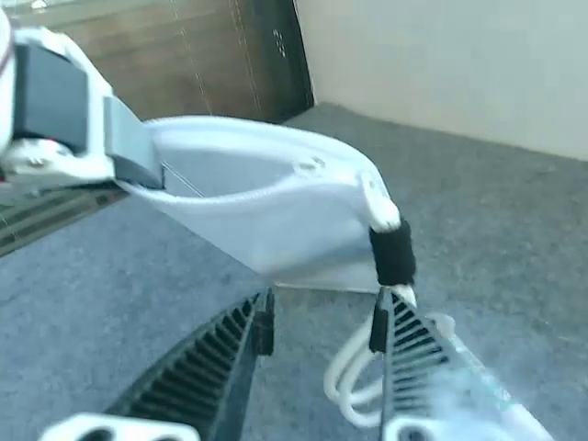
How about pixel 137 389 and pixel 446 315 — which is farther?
pixel 446 315

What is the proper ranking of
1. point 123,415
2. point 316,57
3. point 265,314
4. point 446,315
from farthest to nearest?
point 316,57 > point 446,315 > point 265,314 > point 123,415

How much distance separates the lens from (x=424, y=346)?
0.320 ft

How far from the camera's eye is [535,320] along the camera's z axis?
29.3 centimetres

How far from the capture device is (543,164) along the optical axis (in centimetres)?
46.0

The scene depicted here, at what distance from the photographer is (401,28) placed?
588 millimetres

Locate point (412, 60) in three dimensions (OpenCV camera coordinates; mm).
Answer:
(152, -230, 594)

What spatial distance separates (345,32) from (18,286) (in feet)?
1.91

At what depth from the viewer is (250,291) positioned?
1.239 ft

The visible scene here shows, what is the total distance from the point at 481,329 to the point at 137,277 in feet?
1.08

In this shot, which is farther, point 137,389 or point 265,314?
point 265,314

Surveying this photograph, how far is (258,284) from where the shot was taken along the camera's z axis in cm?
38.4

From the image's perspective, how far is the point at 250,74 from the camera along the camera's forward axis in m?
0.76

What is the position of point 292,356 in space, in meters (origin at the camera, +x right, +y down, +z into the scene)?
(-0.010, 0.101, 0.309)

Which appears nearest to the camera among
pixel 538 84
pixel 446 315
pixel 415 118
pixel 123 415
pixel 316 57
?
pixel 123 415

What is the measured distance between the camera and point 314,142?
198mm

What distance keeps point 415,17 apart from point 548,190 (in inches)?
11.75

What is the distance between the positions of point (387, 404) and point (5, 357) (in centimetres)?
41.1

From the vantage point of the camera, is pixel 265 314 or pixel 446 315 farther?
pixel 446 315

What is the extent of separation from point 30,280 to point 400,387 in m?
0.50

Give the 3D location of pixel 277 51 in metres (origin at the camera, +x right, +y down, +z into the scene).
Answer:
(-0.050, -0.310, 0.762)

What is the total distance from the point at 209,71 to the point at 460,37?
0.41 metres

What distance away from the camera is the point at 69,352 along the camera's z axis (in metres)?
0.36
